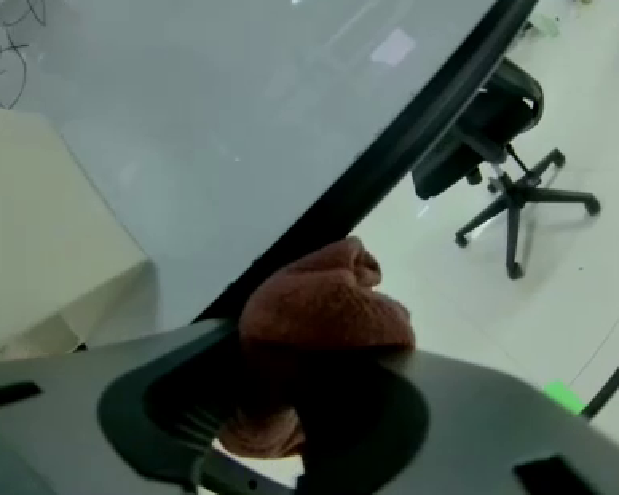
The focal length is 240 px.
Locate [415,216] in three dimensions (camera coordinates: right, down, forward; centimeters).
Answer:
(75.7, -20.0, 167.1)

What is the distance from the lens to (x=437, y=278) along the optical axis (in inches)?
46.50

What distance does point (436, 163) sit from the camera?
74.4 centimetres

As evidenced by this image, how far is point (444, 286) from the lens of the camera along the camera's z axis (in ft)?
3.664

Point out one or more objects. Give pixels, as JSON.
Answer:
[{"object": "rust-brown cloth", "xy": [324, 300]}]

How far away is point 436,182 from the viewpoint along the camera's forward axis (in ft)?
2.539

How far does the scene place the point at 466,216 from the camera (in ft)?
4.168

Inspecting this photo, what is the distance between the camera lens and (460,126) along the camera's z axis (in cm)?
57.5

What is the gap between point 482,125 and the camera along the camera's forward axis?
1.874 ft

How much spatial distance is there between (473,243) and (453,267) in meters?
0.153

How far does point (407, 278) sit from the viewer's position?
1.350m

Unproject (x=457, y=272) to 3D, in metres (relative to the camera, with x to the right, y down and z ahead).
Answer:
(0.703, 0.136, 1.107)
